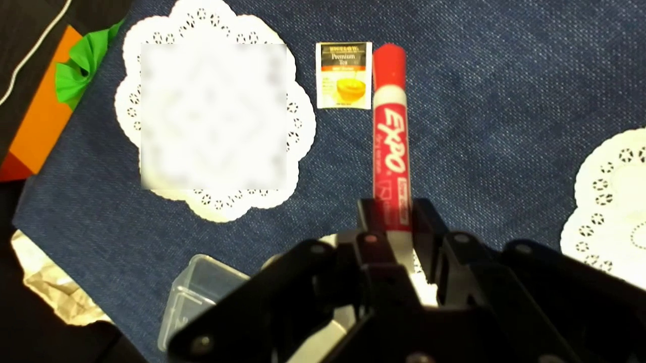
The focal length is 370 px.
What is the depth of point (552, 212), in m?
0.362
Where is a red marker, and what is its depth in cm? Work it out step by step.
Pixel: (391, 165)
Edges: (373, 159), (408, 157)
Apparent size = sqrt((408 - 373)^2 + (159 - 157)^2) = 35 px
Real size: about 1.6 cm
Distance = focal length * real size / apparent size = 370 * 1.6 / 35 = 16.9 cm
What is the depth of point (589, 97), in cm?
32.8
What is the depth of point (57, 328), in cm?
76.1
